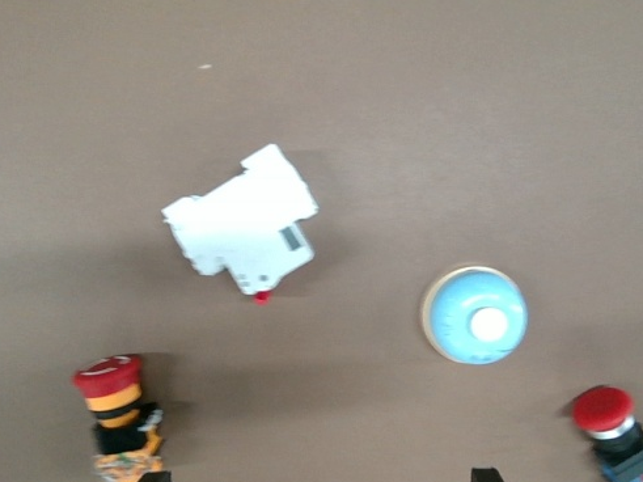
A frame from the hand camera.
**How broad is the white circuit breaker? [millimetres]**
My estimate is 79 millimetres.

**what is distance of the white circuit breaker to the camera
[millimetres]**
The white circuit breaker sits about 285 millimetres away.

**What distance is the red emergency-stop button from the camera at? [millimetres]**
305 millimetres or so.

